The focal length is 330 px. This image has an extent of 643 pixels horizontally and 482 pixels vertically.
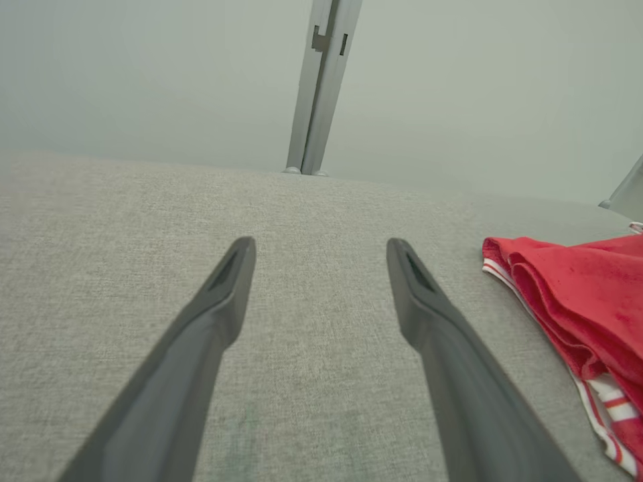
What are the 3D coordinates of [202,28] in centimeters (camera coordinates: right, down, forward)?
(-18.5, -33.2, 48.2)

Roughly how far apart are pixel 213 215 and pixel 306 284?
101mm

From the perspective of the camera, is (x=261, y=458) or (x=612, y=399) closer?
(x=261, y=458)

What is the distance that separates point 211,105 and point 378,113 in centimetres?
32.1

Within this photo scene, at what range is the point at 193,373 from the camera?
6.6 centimetres

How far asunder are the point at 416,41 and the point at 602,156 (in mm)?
690

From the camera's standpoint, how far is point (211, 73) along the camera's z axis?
0.525 m

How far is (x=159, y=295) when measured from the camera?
187 mm

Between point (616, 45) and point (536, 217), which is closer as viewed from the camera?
point (536, 217)

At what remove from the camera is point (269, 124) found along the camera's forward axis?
604mm

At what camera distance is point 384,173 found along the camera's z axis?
73.7 centimetres

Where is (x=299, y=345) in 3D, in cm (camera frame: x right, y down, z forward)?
(-1.2, 5.8, 18.3)

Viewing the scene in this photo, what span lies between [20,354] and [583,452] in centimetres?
28.8

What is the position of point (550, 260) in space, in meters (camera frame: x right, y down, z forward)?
(0.174, 0.014, 0.248)

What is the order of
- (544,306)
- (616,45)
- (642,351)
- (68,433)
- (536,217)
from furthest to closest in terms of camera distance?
(616,45) > (536,217) > (544,306) > (642,351) > (68,433)

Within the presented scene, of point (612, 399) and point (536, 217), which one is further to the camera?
point (536, 217)

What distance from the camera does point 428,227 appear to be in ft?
1.052

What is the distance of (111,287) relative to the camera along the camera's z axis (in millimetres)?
184

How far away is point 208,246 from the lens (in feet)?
0.752

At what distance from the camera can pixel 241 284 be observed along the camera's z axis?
0.287 ft

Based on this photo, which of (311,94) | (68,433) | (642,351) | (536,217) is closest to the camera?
(68,433)

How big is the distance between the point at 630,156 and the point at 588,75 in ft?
1.226

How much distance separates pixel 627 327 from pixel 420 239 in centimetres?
14.9
